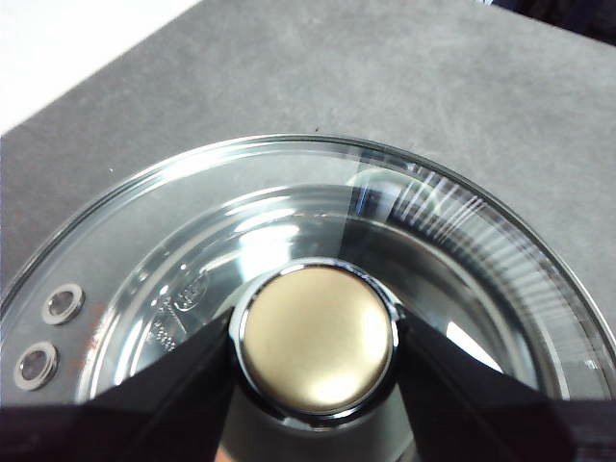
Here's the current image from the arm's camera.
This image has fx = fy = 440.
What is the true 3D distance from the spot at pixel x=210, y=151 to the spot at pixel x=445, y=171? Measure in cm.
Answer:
10.6 cm.
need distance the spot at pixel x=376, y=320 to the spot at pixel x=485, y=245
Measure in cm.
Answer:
9.3 cm.
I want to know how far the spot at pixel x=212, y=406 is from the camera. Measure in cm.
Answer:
10.2 cm.
